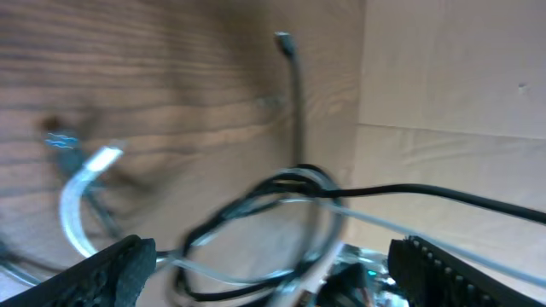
### Depth reading at point column 409, row 207? Tell me briefly.
Point column 409, row 207 is at a depth of 81 cm.

### What is the distance between the camera and point column 525, row 50? Tell me briefly.
Seen from the camera, point column 525, row 50 lies at a depth of 61 cm.

### please estimate depth for point column 420, row 115
Tell me briefly.
Relative to the camera, point column 420, row 115 sits at a depth of 74 cm.

